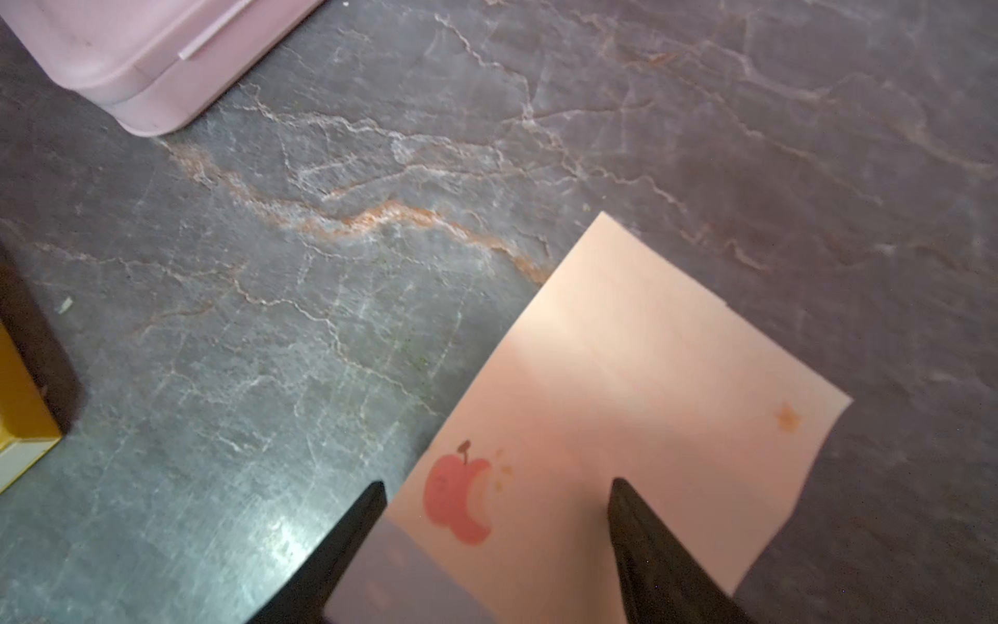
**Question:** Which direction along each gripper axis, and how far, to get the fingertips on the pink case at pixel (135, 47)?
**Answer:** 11.5 centimetres left, 10.7 centimetres up, 6.9 centimetres forward

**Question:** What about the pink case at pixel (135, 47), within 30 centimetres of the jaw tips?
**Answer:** yes

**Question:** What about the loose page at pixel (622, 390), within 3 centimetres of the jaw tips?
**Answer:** no

